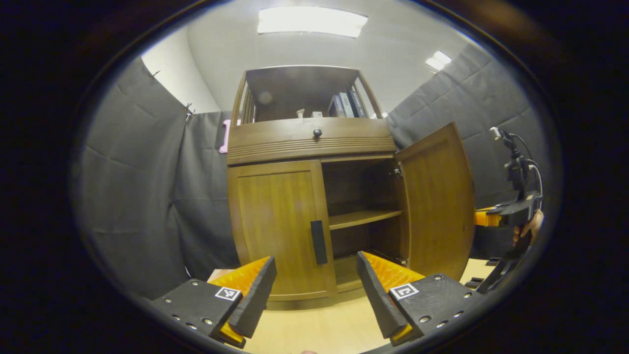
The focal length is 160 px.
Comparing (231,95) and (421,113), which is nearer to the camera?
(421,113)

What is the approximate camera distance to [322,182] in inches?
16.27

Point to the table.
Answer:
(314,324)

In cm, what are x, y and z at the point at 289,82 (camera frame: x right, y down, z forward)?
(-12.2, -54.3, 63.2)

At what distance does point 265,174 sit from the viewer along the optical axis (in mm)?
388

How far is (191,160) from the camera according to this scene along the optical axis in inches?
31.64

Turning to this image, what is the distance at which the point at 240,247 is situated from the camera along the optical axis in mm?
338

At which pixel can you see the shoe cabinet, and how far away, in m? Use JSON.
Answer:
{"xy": [314, 142], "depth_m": 0.427}

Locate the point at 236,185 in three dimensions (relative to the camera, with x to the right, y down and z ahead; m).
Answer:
(-0.200, 0.016, 0.367)

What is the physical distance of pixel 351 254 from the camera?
69.7 centimetres

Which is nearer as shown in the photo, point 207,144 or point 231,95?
point 207,144

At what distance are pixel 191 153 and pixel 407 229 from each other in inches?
49.31

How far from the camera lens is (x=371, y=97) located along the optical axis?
51.5 cm

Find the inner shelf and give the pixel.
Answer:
[363,218]

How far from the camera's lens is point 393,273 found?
8.9 cm

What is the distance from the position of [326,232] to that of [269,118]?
73.2 cm

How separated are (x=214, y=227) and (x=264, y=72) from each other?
38.77 inches

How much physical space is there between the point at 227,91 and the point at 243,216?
77.17 inches

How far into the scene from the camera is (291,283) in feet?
1.15

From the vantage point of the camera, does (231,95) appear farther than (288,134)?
Yes
